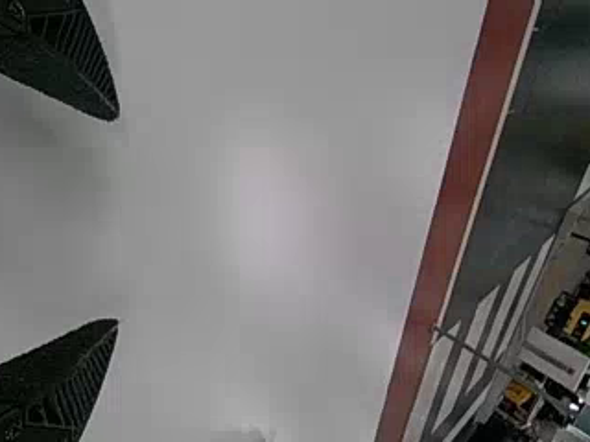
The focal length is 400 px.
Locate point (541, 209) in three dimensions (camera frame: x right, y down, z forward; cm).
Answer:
(272.7, -13.4, 453.5)

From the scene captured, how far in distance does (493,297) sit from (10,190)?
5.026 metres

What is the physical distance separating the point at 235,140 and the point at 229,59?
2.10 inches

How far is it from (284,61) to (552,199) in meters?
5.367

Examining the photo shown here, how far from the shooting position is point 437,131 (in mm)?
445

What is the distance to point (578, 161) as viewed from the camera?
16.277 ft

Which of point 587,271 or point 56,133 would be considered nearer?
point 56,133

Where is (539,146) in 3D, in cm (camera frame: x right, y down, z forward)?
(215.4, -66.2, 360.3)

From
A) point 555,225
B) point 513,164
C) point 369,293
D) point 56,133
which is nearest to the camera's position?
point 56,133

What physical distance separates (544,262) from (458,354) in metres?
2.427

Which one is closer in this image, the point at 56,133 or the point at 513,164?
the point at 56,133

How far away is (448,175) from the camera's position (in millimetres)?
2578

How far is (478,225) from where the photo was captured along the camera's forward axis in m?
3.290

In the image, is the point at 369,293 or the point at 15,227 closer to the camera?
the point at 15,227

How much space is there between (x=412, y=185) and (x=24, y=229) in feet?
1.221

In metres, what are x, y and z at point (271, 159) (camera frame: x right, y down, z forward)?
(-0.018, -0.047, 0.304)

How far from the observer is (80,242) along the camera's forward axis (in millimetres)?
233

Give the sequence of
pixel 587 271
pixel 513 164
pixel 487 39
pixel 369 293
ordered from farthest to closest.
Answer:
pixel 587 271
pixel 513 164
pixel 487 39
pixel 369 293

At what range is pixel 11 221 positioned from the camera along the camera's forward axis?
20.3cm

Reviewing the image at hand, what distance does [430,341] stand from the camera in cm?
367.7

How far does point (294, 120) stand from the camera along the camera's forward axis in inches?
11.91

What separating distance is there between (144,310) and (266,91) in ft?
0.583

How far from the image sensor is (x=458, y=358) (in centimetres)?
457.1
